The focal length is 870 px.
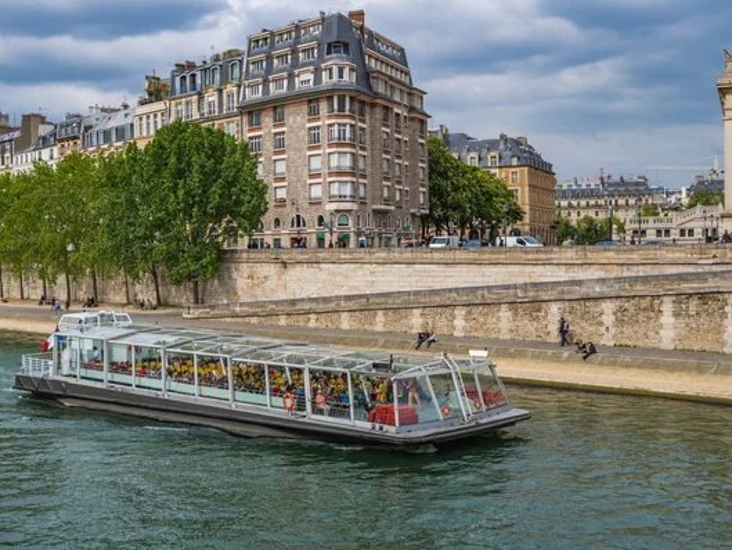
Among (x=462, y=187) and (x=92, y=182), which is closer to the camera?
(x=92, y=182)

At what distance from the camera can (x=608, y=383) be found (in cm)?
2975

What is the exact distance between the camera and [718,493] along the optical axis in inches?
708

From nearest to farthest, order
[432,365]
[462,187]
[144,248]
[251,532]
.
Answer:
1. [251,532]
2. [432,365]
3. [144,248]
4. [462,187]

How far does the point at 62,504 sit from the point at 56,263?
4555 cm

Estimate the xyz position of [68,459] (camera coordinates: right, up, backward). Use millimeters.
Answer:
(-7269, -4497, -21094)

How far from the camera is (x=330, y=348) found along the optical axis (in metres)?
24.3

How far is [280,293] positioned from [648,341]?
2290cm

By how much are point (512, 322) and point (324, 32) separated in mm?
31135

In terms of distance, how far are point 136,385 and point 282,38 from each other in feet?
136

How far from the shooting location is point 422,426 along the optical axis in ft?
69.6

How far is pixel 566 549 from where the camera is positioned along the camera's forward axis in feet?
49.8

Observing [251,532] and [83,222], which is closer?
[251,532]

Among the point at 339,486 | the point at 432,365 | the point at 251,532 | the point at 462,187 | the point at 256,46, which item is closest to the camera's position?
the point at 251,532

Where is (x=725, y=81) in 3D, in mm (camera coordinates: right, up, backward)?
(23772, 12805, -57923)

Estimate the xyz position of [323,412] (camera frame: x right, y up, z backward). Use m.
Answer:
(-1.10, -3.52, -22.31)

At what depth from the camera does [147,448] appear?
2216cm

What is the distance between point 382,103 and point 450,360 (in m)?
41.2

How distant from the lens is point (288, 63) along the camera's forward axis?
60.9 m

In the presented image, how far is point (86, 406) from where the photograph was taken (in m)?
27.4

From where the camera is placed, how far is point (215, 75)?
2698 inches

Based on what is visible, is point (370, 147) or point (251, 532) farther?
point (370, 147)

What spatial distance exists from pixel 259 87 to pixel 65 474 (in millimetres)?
46199
